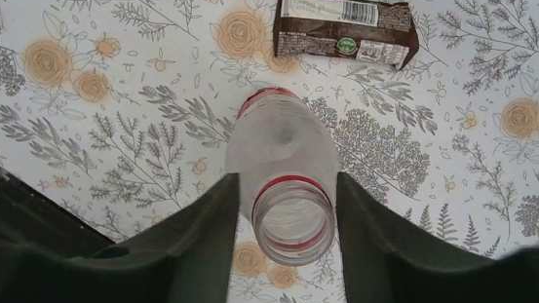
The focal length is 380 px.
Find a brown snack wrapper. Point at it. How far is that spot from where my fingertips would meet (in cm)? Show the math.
Where the fingertips would meet: pixel (287, 181), depth ~ 14.9 cm
Brown snack wrapper: pixel (315, 24), depth ~ 32.2 cm
Forward = object depth - fingertip depth = 32.2 - 14.9 = 17.3 cm
Right of the fingertips ~ 2.2 cm
Down from the fingertips ~ -10.9 cm
Distance = sqrt(forward**2 + right**2 + down**2) = sqrt(17.3**2 + 2.2**2 + (-10.9)**2) = 20.6 cm
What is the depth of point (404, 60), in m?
0.341
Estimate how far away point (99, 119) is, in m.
0.347
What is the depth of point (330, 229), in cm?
16.4
